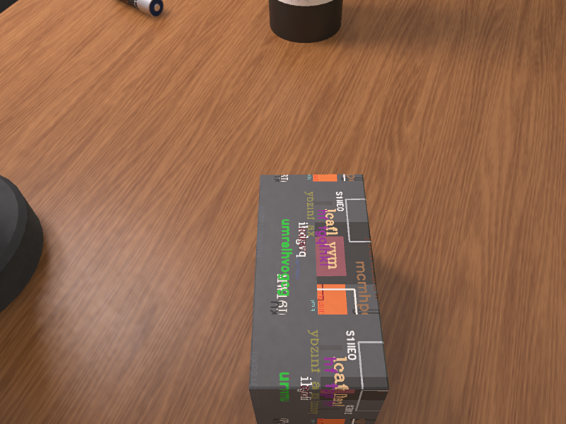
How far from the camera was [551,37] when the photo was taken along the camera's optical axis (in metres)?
0.495

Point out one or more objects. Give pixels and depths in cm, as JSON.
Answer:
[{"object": "box", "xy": [315, 304], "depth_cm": 23.6}]

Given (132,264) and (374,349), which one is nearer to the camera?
(374,349)

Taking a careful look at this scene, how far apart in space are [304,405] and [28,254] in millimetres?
211

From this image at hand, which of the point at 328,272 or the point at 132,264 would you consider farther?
the point at 132,264

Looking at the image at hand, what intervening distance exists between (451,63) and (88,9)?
1.300ft

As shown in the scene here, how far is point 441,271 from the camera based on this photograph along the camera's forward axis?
330 mm

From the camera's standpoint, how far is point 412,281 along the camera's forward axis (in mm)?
326

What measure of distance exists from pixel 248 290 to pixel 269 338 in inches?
3.93

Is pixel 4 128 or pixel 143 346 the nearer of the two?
pixel 143 346

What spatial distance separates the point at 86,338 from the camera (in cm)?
30.6

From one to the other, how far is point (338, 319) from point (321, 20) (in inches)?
13.66

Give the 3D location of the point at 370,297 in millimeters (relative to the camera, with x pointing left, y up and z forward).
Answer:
(-42, -42, 238)

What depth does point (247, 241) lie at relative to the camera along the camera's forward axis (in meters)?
0.349

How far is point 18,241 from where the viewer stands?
31.4 centimetres

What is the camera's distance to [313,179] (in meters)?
0.286

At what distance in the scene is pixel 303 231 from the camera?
263mm

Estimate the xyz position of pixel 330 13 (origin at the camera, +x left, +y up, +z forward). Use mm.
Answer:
(-46, 195, 482)
